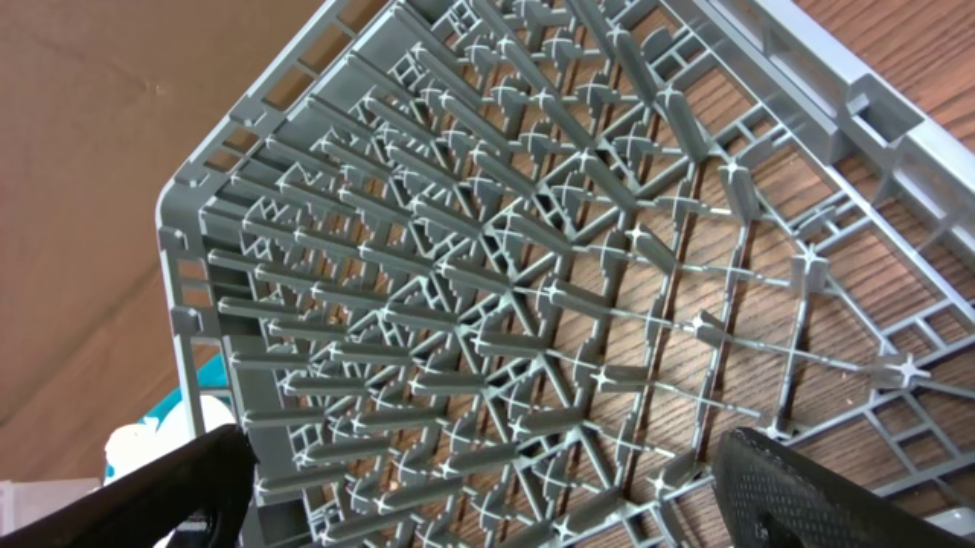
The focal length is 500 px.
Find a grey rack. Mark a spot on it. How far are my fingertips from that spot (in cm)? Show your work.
Where the fingertips would meet: pixel (482, 453), depth ≈ 9.5 cm
Grey rack: pixel (381, 223), depth ≈ 44.5 cm
Forward = object depth - fingertip depth = 44.5 - 9.5 = 35.0 cm
Right of the fingertips ≈ -9.1 cm
Down from the fingertips ≈ -7.9 cm
Distance = sqrt(forward^2 + right^2 + down^2) = sqrt(35.0^2 + (-9.1)^2 + (-7.9)^2) = 37.0 cm
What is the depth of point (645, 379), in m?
0.30
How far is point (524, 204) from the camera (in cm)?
36.8
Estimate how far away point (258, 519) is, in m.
0.39
